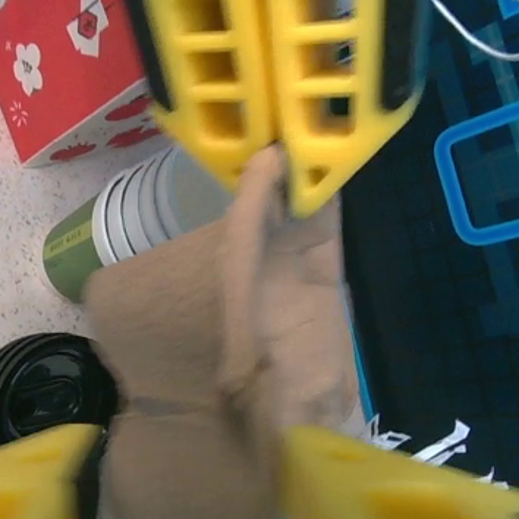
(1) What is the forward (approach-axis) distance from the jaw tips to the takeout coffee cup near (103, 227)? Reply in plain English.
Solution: About 0.251 m, forward only.
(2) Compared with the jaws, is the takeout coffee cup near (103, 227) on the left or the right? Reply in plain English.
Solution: Pretty sure it's left.
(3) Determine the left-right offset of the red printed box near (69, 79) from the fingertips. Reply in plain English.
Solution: 0.077 m left, more or less.
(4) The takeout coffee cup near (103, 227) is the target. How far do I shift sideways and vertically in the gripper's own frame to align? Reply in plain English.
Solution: You'd move 0.050 m left and 0.078 m down.
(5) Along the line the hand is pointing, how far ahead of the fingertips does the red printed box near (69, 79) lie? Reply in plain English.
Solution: 0.321 m ahead.
